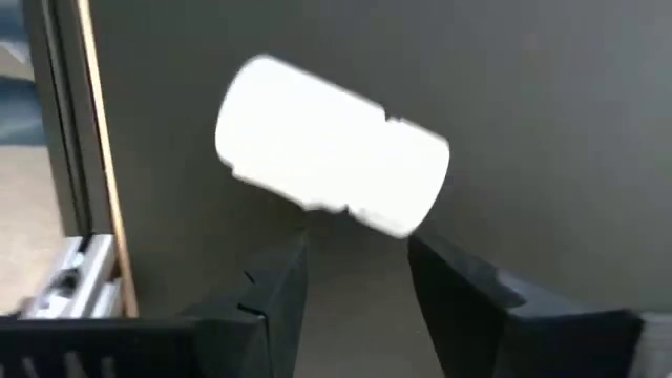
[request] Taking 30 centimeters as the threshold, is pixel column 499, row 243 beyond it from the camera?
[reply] Nope.
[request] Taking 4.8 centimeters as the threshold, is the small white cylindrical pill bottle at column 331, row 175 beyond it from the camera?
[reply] Yep.
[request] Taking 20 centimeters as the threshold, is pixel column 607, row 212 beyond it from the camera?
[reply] Nope.
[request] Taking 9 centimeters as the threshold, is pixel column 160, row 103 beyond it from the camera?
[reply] Yep.
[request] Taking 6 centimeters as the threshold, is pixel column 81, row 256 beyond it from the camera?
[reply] Yep.
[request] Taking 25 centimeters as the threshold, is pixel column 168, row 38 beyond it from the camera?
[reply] Nope.
